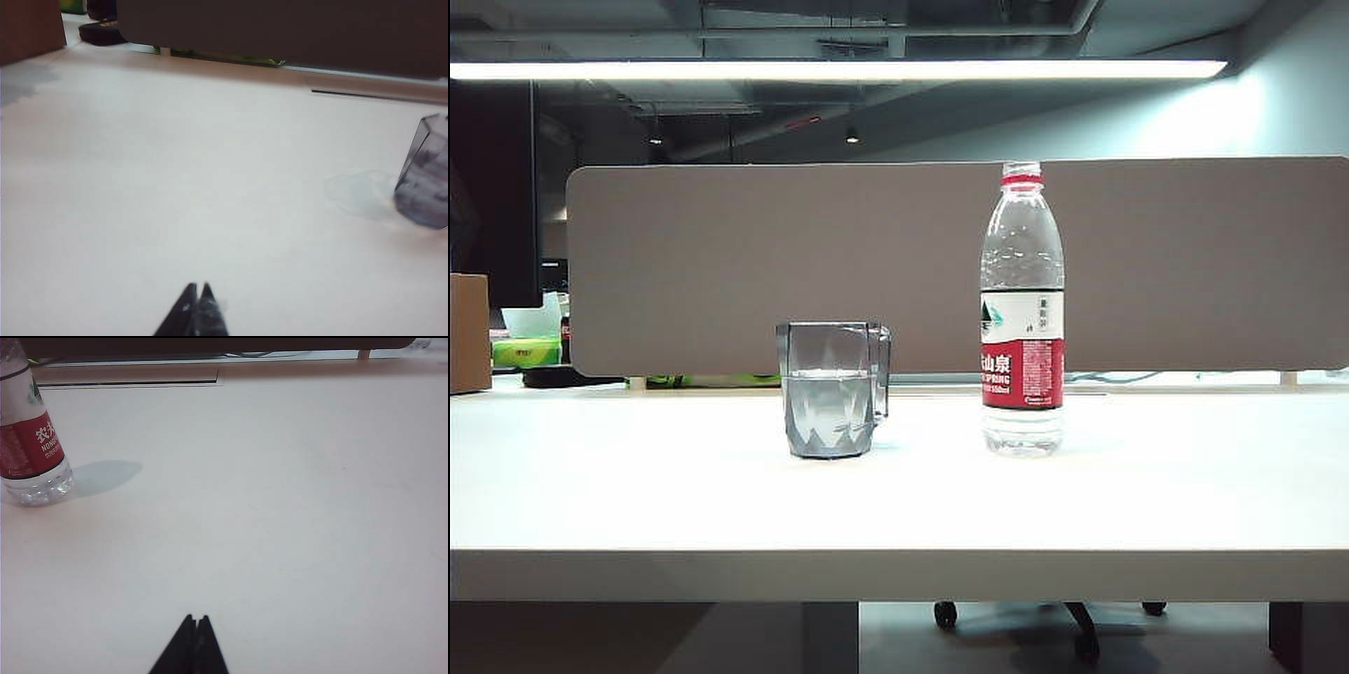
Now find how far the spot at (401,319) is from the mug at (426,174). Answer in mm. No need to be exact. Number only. 145
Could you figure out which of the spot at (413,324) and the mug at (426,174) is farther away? mug at (426,174)
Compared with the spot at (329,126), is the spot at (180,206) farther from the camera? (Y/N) N.
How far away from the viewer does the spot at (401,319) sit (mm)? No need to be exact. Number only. 251
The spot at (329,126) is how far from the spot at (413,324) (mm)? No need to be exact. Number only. 341
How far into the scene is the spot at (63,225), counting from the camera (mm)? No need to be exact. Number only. 297
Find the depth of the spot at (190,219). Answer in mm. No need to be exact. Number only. 320
